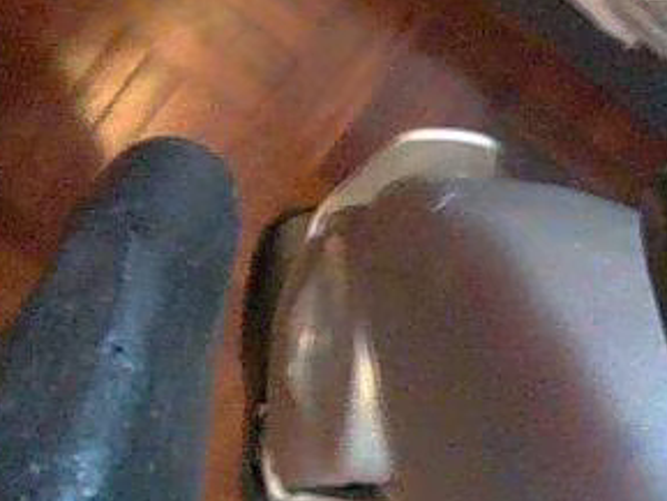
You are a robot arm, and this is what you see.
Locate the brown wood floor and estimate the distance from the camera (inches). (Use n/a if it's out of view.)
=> column 93, row 47, 22.7 inches
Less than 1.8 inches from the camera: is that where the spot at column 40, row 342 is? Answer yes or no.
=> No.
